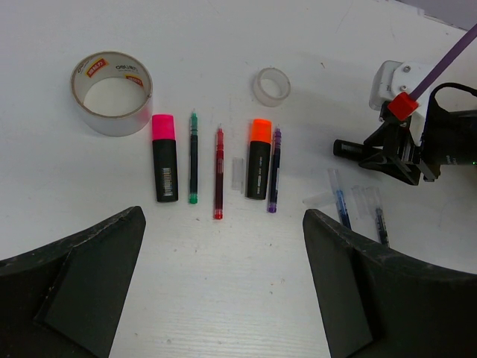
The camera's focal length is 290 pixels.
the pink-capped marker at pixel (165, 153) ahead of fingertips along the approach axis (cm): 16
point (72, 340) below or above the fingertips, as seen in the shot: below
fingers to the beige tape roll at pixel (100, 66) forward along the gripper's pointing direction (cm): 23
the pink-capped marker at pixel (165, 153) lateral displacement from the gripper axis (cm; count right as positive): -7
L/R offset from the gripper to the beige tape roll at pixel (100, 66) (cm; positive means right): -15
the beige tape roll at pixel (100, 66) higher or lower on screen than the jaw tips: higher
